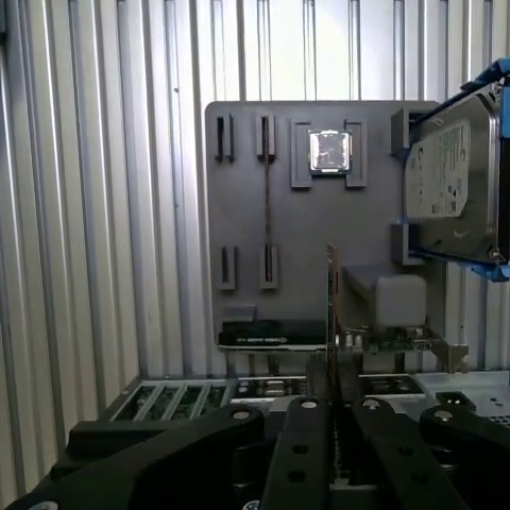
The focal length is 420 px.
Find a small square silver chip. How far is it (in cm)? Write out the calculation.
Position in the image: (328, 143)
Opposite edges: (330, 130), (330, 172)
Apparent size = 172 - 130 = 42 px
Actual size ~ 3.5 cm
Depth = focal length * actual size / apparent size = 420 * 3.5 / 42 = 35.0 cm
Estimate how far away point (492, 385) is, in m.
0.385
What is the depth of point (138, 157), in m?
0.361
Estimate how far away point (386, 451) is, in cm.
9.2
